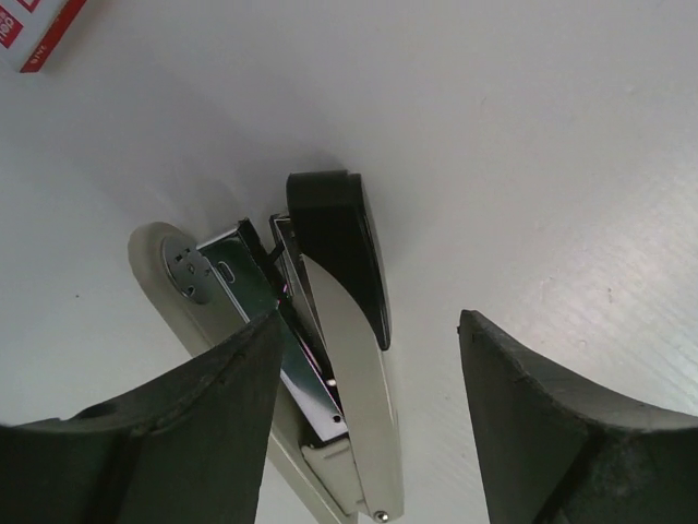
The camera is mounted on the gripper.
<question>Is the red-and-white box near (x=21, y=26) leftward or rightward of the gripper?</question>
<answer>left</answer>
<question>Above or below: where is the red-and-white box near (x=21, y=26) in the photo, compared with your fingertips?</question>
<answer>above</answer>
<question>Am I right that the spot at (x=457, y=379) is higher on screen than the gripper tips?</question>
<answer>no</answer>
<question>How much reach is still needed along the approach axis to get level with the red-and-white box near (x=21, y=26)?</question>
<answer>7.5 cm</answer>
